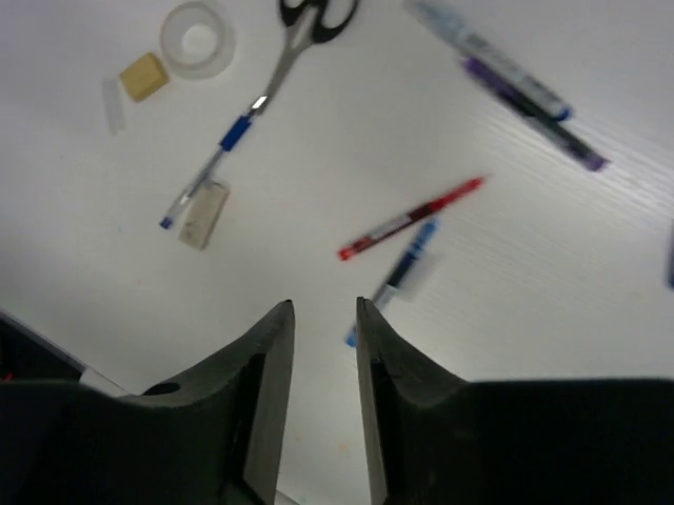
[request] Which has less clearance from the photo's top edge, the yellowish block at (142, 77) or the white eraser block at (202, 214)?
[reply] the yellowish block
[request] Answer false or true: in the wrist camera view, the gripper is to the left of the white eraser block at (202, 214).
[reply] false
